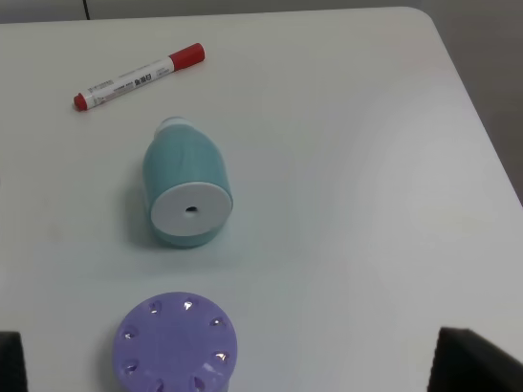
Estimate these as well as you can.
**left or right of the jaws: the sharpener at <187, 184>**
Left

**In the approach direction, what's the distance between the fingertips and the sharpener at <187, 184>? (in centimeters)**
26.9cm

